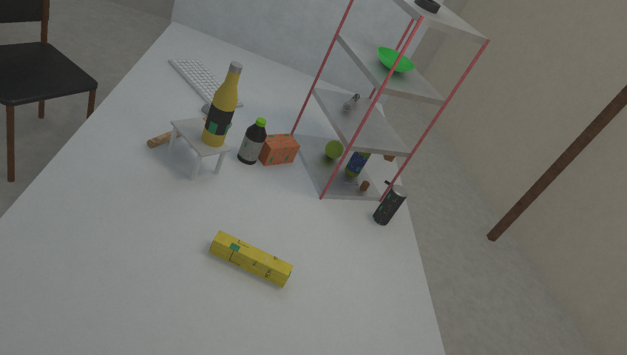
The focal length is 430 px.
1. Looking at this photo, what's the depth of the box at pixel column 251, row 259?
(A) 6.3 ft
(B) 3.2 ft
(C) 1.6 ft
B
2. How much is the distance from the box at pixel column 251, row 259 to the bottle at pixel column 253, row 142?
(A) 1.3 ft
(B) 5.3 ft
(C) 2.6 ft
A
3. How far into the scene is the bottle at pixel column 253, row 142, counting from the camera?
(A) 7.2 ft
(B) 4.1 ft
B
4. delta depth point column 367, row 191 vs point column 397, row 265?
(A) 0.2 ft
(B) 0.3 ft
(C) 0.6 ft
C
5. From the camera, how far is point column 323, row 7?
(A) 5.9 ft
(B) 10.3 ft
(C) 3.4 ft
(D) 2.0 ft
A
